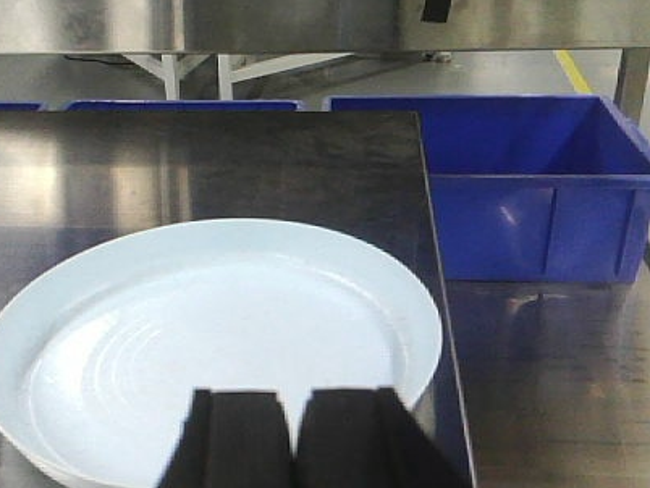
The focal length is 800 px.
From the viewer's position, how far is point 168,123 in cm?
58.2

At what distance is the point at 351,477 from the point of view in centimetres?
9.5

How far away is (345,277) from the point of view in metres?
0.38

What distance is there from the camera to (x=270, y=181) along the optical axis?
19.55 inches

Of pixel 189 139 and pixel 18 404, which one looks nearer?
pixel 18 404

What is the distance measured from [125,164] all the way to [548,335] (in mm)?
713

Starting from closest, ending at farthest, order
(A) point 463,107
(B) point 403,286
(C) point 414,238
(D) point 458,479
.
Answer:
(D) point 458,479, (B) point 403,286, (C) point 414,238, (A) point 463,107

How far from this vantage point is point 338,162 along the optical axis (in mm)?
517

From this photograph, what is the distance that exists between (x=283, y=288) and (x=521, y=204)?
0.77 meters

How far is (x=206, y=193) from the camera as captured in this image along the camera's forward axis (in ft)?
1.59

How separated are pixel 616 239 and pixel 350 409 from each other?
3.469 ft

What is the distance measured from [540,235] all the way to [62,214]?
78.5 cm

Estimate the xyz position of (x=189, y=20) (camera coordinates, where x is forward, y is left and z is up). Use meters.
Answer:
(0.575, 0.098, 0.163)

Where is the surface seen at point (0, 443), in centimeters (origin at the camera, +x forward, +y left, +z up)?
(29.6, 12.0, -7.4)

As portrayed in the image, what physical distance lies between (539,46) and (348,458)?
0.53 m

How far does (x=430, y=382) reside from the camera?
1.086ft

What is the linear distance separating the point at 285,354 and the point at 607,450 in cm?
65.0

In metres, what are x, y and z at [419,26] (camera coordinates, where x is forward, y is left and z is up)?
(0.567, -0.066, 0.154)

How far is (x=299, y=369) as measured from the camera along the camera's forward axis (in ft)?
1.08

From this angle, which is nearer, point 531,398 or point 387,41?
point 387,41

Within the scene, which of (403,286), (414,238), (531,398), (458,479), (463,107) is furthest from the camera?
(463,107)

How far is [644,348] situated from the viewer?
1.04m

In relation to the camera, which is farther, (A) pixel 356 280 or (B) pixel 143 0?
(B) pixel 143 0
